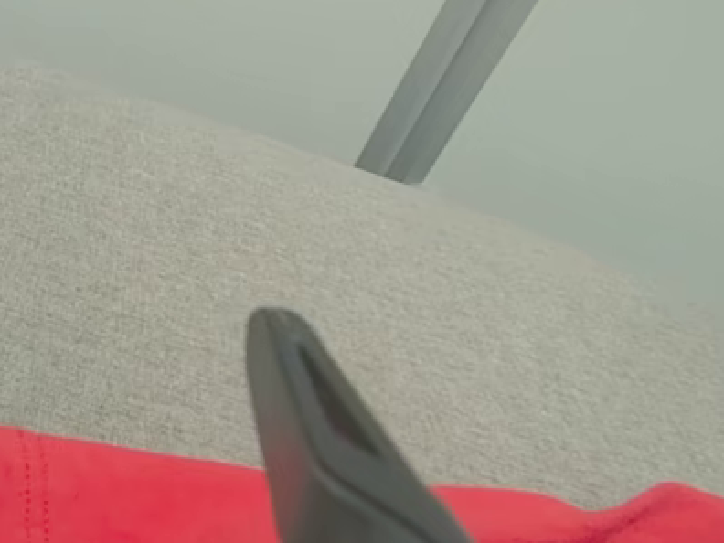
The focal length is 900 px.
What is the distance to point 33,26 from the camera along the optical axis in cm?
72.2

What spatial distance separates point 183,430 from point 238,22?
56.2 centimetres

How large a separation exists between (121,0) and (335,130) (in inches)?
8.75

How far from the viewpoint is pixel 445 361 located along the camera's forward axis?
1.191 feet

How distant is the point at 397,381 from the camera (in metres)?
0.34

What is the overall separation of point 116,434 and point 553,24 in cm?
66.9

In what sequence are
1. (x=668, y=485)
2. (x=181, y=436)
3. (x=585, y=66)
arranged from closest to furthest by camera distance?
(x=181, y=436) < (x=668, y=485) < (x=585, y=66)

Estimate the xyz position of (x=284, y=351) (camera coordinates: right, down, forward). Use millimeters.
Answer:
(-8, 9, 100)

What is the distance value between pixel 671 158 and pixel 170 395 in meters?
0.73

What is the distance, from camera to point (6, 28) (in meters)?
0.71

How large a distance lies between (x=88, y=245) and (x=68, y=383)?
73 millimetres

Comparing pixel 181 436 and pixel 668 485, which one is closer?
pixel 181 436

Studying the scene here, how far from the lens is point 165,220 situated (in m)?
0.35

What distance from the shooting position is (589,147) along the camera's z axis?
0.90 metres

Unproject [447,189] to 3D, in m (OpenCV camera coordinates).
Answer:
(0.072, -0.076, 0.896)

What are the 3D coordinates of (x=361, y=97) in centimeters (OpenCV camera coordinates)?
(-0.2, -15.1, 82.2)

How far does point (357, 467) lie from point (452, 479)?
0.748 feet

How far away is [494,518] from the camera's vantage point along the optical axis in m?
0.27

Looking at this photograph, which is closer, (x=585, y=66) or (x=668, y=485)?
(x=668, y=485)

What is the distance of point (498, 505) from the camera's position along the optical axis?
278mm

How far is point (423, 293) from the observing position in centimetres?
40.2

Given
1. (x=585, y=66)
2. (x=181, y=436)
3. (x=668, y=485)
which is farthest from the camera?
(x=585, y=66)
